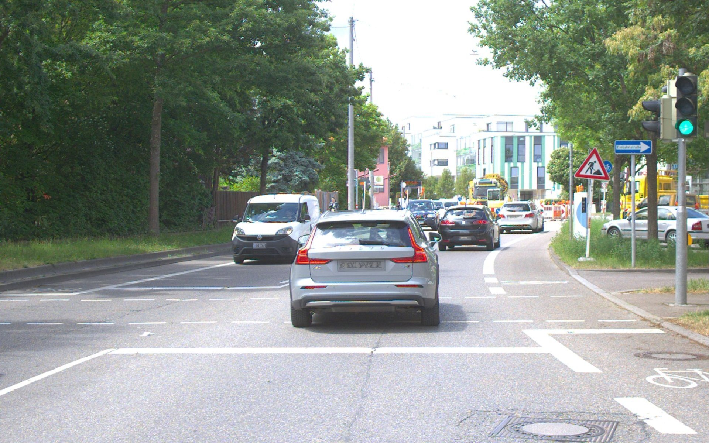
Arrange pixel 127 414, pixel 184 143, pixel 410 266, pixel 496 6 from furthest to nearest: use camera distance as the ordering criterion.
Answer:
pixel 184 143 > pixel 496 6 > pixel 410 266 > pixel 127 414

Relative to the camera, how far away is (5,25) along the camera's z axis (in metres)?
22.5

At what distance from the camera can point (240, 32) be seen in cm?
3645

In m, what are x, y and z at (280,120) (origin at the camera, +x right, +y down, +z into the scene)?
(-2.83, -3.79, 49.80)

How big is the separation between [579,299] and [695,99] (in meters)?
3.82

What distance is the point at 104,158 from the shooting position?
139 feet

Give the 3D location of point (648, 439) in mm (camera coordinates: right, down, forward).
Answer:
(1941, 1448, 8281)

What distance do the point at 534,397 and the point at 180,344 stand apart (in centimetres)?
529

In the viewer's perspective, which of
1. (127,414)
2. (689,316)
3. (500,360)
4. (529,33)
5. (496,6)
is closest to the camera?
(127,414)

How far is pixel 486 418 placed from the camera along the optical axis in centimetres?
919

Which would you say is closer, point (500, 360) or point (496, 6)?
point (500, 360)

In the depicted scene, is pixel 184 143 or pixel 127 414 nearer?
pixel 127 414

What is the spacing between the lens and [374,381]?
11.1 metres

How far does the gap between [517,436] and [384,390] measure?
2.21 metres

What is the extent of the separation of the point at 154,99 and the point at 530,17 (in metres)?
16.4

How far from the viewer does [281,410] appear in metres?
9.40

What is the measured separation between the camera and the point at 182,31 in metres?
37.2

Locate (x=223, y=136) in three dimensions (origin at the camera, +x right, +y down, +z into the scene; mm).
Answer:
(-5098, -3188, 50249)

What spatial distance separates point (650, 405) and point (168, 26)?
32.3m

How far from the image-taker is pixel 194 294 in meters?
21.9

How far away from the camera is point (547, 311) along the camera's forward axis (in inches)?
710

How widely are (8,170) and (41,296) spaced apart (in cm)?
1591

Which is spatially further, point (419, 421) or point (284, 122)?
point (284, 122)
